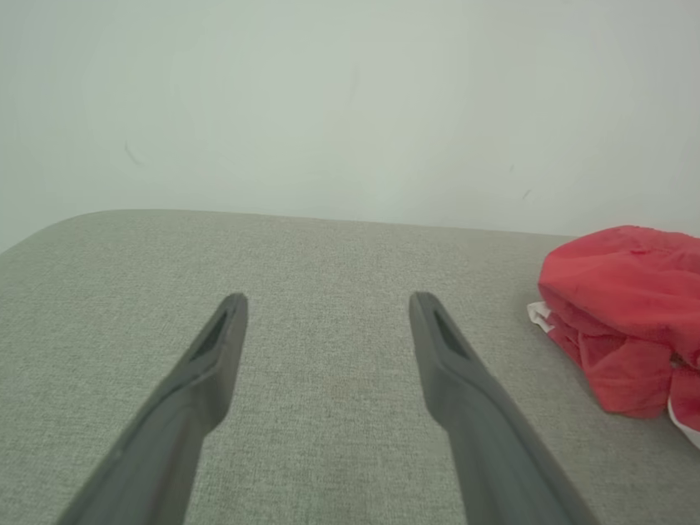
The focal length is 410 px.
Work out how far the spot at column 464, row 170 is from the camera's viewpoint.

0.603 m.

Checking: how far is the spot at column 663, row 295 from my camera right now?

0.221 m.

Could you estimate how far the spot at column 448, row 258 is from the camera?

0.378 m.

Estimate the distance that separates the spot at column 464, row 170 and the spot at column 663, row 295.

0.411 m.

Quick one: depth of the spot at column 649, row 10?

0.524 m.

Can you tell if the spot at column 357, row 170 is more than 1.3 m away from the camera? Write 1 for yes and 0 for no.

0

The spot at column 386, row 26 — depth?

0.525 m.

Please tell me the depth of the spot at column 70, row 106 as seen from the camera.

0.550 m.

